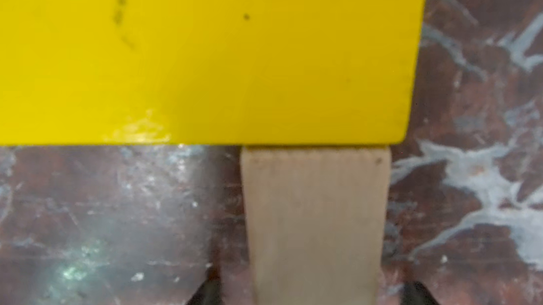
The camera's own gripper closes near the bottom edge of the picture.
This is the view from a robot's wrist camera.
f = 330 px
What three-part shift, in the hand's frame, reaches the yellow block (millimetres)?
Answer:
49 millimeters left / 71 millimeters up / 12 millimeters back
